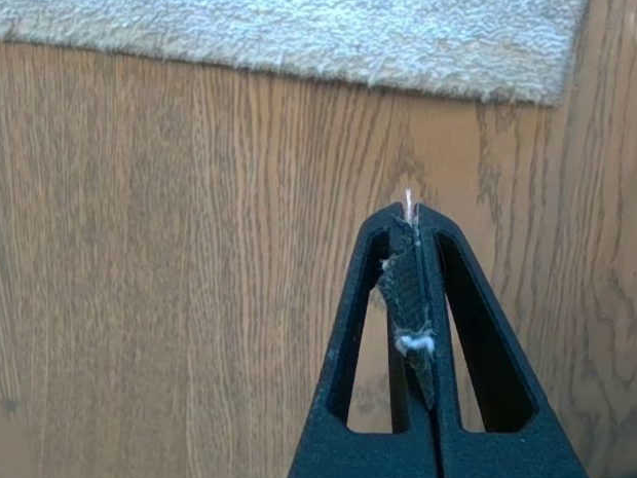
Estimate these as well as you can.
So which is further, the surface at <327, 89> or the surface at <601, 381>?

surface at <601, 381>

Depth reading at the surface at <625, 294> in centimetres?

47.0

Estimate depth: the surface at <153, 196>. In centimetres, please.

46.8

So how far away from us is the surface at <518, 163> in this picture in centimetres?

44.1

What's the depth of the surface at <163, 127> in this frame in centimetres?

44.9

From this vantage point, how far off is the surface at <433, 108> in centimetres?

43.2

